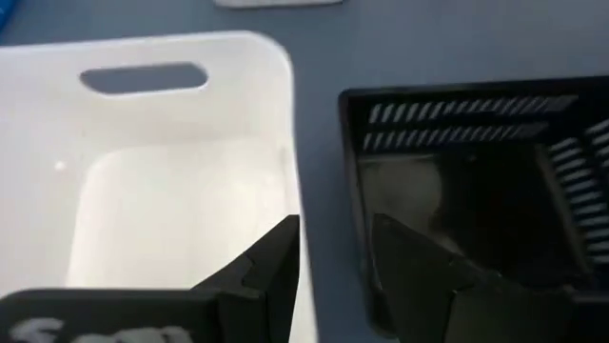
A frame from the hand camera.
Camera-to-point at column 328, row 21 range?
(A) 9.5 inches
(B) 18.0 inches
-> A
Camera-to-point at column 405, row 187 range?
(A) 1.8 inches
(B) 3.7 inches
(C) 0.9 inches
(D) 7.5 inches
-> D
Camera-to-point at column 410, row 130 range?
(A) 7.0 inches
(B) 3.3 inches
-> A
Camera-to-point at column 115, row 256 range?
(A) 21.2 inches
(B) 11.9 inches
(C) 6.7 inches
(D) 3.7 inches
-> C
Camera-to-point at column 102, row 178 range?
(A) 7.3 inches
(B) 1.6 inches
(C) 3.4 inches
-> A
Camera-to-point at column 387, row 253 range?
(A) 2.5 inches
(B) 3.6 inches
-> B
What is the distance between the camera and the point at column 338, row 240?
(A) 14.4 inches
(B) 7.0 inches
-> B
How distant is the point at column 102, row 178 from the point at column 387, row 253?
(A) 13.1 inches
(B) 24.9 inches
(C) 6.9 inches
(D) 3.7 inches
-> C
